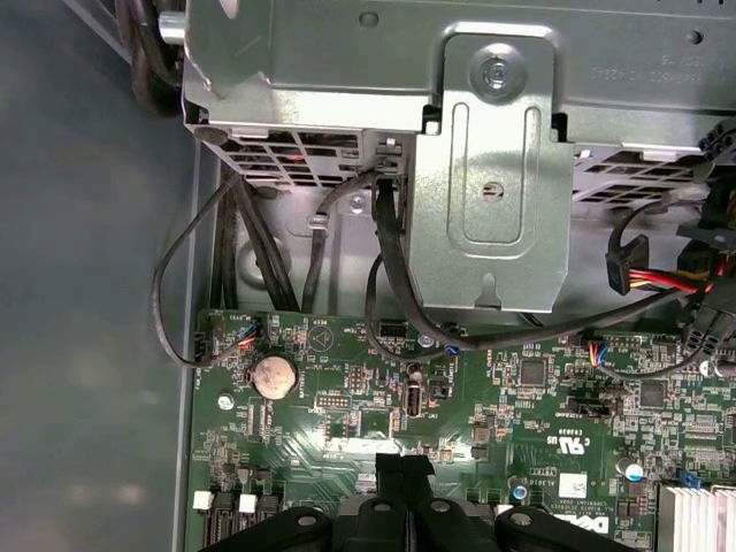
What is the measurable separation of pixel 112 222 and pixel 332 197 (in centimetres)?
10.2

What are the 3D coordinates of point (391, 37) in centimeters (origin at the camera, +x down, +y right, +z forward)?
(-7.6, 0.7, 13.9)

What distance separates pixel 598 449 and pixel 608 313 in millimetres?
67

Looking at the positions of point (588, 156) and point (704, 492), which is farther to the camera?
point (704, 492)

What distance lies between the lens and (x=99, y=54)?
0.450 feet

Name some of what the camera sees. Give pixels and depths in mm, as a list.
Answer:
- coin battery (276,374): 212 mm

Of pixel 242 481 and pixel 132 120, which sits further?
pixel 242 481

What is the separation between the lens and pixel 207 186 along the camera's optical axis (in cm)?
21.8

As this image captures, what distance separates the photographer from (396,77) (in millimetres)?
139

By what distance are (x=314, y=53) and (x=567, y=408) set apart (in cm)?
18.9

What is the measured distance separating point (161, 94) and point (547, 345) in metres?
0.195

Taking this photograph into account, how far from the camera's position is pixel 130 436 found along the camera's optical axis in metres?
0.167

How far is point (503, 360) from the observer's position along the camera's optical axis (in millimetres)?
218

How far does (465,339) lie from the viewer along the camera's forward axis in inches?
7.60

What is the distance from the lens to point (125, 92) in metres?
0.152

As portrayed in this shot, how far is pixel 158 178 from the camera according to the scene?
7.04 inches

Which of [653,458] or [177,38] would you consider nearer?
[177,38]

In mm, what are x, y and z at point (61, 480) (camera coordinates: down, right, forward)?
(57, -88, 129)
